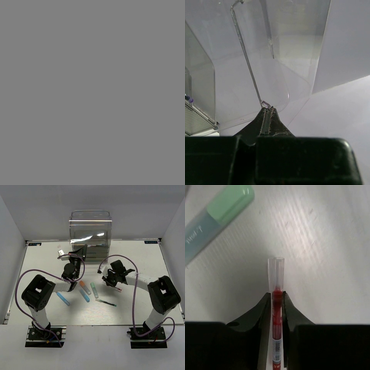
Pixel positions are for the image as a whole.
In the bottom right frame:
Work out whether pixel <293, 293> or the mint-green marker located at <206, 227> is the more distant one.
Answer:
pixel <293, 293>
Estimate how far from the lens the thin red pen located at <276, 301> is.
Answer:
about 5.3 in
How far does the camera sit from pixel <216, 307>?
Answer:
about 6.9 in
